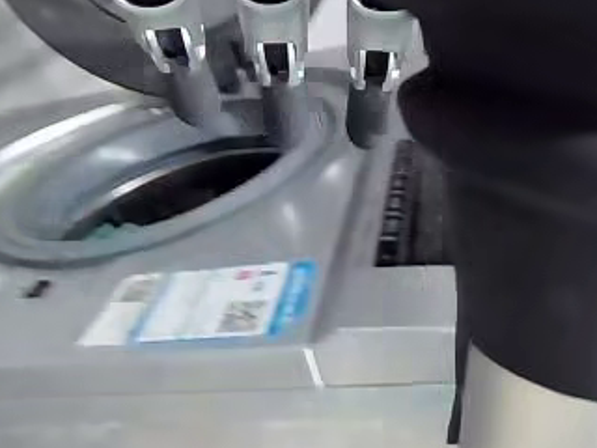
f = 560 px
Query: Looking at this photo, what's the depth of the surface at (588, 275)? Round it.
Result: 6 cm.
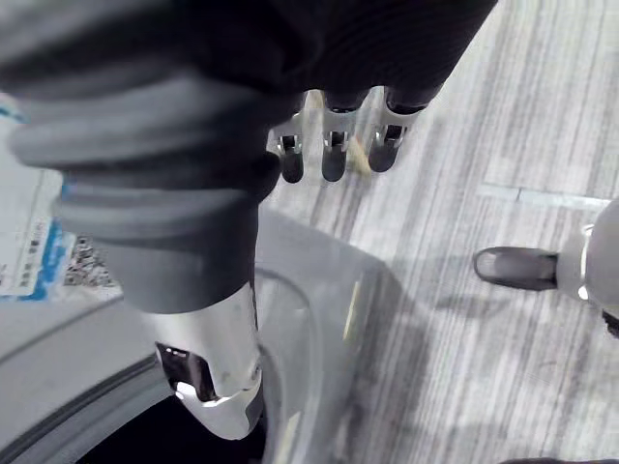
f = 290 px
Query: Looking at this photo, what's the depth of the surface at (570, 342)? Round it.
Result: 46 cm.
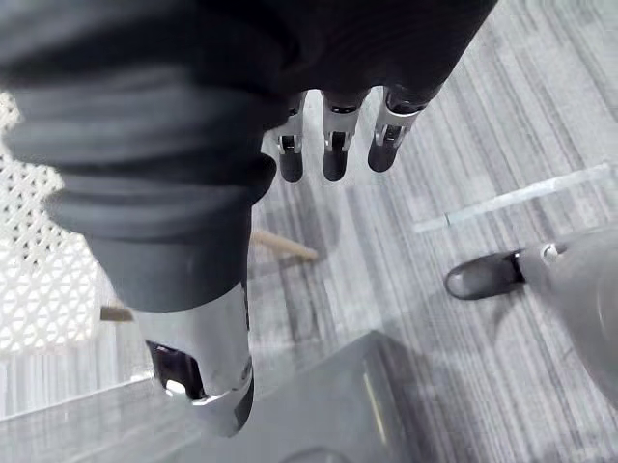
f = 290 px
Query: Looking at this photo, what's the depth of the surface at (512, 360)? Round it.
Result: 49 cm.
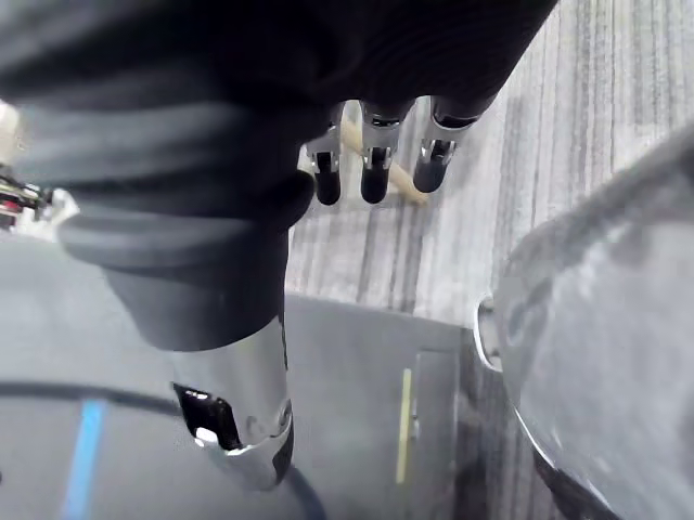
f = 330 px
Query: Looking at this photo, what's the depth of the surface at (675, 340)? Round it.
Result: 13 cm.
